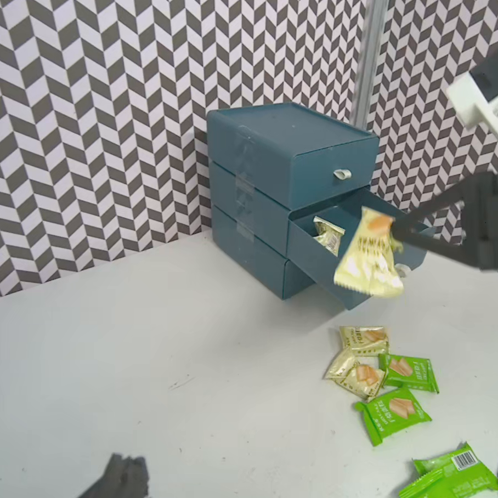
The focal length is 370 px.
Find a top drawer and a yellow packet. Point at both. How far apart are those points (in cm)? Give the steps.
Top drawer: at (304, 158), depth ≈ 49.8 cm
Yellow packet: at (366, 340), depth ≈ 52.7 cm
Difference across the image ≈ 25.3 cm
Depth difference = 52.7 - 49.8 = 2.9 cm
Distance = √(difference across the image² + depth difference²) = √(25.3² + 2.9²) = 25.5 cm
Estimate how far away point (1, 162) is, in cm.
48.3
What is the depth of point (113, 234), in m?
0.633
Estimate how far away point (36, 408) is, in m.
0.409
